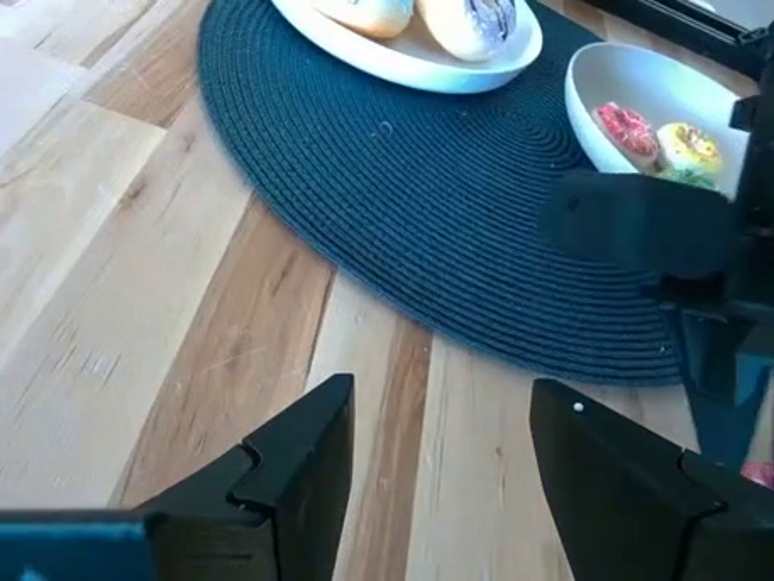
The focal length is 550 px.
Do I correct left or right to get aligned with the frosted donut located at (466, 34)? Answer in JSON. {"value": "right"}
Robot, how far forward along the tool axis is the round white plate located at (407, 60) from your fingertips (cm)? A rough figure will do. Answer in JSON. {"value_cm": 23}
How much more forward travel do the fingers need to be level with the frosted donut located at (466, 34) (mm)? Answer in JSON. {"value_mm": 265}
